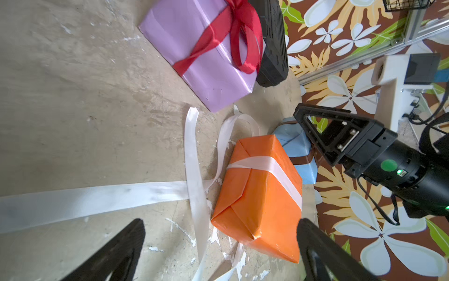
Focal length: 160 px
Operator: The white satin ribbon seen at (x=264, y=163), relative to the gripper: left side or right side?
[A] left
[B] right
Robot: B
Operator: how far forward along the gripper's axis is the white satin ribbon seen at (x=264, y=163) relative to the finger tips
[A] 0.247 m
[B] 0.053 m
[C] 0.114 m
[D] 0.024 m
Robot: C
Operator: Quick one: fingertip distance to the orange box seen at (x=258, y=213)?
[A] 0.097 m
[B] 0.036 m
[C] 0.059 m
Robot: A
